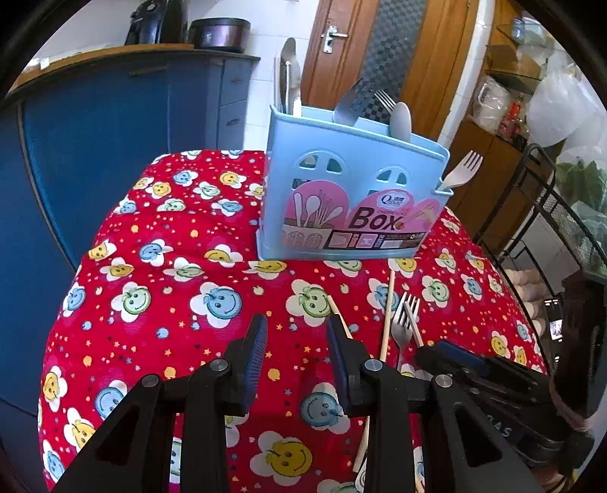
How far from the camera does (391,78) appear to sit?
924 mm

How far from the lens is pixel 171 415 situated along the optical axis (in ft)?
0.205

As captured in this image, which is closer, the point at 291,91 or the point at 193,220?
the point at 291,91

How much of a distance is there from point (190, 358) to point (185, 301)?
0.145 feet

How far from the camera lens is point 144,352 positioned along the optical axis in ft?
0.438

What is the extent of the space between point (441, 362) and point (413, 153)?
0.522ft

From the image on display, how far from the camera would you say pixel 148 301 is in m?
0.156

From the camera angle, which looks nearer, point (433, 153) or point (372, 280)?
point (433, 153)

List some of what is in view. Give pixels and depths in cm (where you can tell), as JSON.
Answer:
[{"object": "blue cabinet", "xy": [114, 133]}, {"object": "wooden door", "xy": [360, 49]}, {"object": "loose fork", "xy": [402, 322], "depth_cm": 19.8}, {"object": "red smiley tablecloth", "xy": [171, 303], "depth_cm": 16.0}, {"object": "black wire rack", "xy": [550, 212]}, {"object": "light blue utensil box", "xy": [342, 190], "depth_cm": 17.1}]

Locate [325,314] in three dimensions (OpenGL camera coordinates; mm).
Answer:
(22, -44, -186)

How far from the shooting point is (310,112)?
0.178 metres

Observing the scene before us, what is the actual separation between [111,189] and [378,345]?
634 mm

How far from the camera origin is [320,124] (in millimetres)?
134

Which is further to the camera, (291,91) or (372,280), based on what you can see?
(372,280)

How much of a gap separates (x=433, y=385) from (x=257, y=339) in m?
0.075

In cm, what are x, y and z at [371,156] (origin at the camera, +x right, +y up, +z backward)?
(5.3, 7.5, -15.3)

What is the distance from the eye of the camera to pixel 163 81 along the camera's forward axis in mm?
435

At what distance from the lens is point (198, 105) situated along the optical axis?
0.675 meters
